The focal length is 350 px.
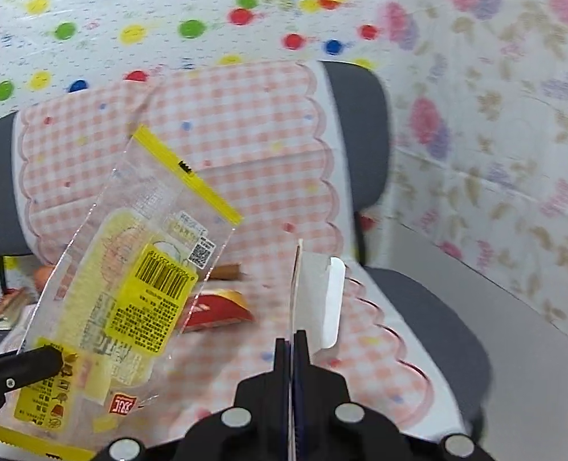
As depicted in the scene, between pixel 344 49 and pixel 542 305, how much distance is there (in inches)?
26.70

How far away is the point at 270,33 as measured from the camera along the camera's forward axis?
68.1 centimetres

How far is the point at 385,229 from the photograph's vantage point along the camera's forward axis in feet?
3.090

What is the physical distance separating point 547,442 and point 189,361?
64.6 cm

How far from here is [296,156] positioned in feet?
1.830

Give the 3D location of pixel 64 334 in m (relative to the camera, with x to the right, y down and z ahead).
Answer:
(-0.130, 0.059, 0.171)

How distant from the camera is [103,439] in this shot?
0.184 metres

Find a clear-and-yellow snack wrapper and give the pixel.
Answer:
(131,301)

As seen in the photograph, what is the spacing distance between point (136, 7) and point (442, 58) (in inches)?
25.05

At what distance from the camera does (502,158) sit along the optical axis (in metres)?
0.530

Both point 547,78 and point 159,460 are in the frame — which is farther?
point 547,78

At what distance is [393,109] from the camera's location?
82.7cm

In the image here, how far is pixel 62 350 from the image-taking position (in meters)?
0.169

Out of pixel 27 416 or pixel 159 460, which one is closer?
pixel 159 460

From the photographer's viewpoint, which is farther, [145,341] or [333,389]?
[145,341]

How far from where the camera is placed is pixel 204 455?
0.058 m

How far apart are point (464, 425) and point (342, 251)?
0.376 meters

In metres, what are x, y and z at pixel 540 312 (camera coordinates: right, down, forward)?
(0.443, 0.130, 0.475)
